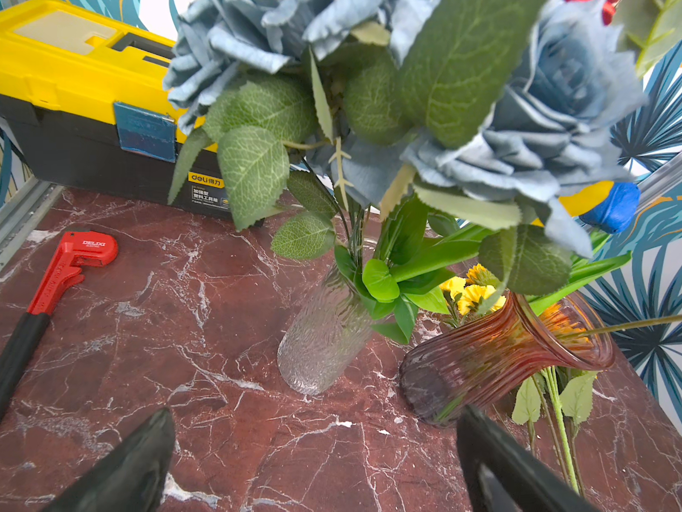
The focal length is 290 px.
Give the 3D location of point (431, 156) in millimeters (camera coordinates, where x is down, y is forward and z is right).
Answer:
(-29, 94, 28)

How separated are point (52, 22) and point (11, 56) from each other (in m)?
0.076

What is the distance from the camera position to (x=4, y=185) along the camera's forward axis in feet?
1.226

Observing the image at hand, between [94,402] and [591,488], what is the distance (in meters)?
0.659

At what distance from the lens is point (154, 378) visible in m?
0.298

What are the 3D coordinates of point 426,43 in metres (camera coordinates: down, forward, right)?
(-0.054, 0.079, 0.023)

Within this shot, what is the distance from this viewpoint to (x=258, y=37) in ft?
0.345

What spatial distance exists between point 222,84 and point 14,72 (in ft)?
1.129

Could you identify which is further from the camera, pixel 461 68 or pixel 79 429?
pixel 79 429

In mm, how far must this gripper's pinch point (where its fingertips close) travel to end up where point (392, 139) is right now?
99

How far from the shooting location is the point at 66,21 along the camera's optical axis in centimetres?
32.2

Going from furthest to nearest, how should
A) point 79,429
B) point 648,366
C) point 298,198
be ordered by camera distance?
1. point 648,366
2. point 79,429
3. point 298,198

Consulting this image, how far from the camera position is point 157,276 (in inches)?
14.37

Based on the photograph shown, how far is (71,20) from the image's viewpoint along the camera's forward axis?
12.89 inches

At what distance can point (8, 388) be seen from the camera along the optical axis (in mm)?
235

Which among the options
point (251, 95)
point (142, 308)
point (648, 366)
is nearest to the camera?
point (251, 95)

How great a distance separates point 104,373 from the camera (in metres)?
0.281

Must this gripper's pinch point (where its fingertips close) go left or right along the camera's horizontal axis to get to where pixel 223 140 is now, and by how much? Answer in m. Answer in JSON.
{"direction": "left", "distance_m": 0.046}

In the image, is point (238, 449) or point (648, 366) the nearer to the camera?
point (238, 449)

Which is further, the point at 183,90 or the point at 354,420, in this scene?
the point at 354,420

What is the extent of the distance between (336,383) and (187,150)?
322 mm

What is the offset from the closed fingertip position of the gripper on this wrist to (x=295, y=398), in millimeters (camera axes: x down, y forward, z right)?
(114, 255, -49)

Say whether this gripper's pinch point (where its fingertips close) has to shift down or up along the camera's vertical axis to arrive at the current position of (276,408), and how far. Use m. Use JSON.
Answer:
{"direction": "down", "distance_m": 0.119}

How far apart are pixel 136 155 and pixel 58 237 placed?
142 mm

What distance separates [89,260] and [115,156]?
0.434 ft

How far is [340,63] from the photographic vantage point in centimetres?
11.2

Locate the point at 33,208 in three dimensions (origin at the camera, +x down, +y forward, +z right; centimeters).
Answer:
(-6.2, 35.8, -42.7)
